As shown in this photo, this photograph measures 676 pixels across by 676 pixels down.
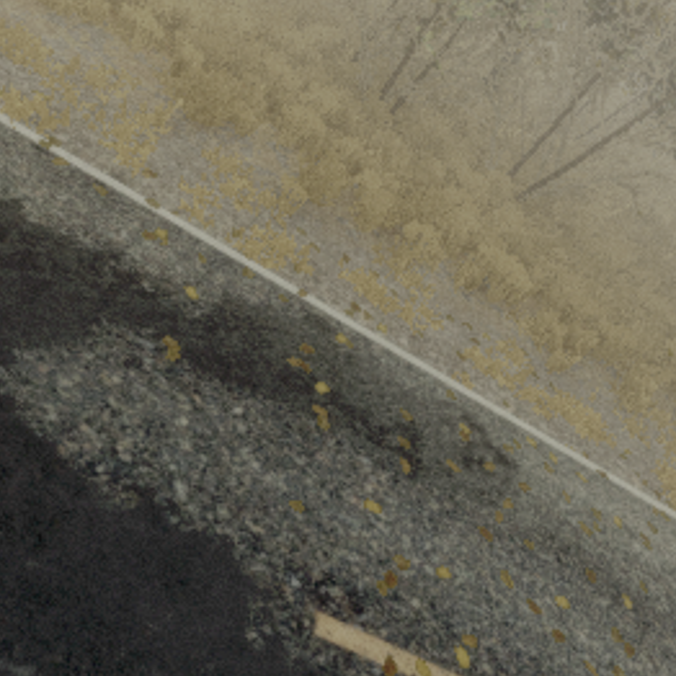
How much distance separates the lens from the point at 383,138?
497 inches

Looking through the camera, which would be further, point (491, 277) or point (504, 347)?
point (491, 277)

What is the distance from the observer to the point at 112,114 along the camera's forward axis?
8760 millimetres

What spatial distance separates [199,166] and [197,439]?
4171 millimetres

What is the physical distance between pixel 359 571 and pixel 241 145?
5.88 m

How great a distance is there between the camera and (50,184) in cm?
702

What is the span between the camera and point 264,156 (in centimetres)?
1017

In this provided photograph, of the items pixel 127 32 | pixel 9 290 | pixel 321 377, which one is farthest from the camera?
pixel 127 32

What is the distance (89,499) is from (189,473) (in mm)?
782

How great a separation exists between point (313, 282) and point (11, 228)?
3.31 meters

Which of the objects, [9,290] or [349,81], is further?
[349,81]

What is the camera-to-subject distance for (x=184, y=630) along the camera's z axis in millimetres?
4768

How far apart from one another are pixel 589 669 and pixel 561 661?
0.30m

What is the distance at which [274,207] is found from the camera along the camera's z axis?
9.40m

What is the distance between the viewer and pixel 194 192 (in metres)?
8.53

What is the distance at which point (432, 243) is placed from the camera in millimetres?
11172

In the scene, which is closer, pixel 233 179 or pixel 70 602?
pixel 70 602

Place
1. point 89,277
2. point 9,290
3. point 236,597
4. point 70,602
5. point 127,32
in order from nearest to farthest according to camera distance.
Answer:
point 70,602, point 236,597, point 9,290, point 89,277, point 127,32

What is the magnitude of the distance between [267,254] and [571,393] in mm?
4609

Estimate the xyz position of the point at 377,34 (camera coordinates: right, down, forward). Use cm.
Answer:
(70, -516, 1401)

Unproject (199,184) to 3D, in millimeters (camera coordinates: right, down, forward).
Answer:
(-1452, -1638, 8822)

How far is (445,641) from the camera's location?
5893 mm

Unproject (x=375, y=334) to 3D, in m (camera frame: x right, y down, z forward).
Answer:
(0.40, -0.05, 8.51)
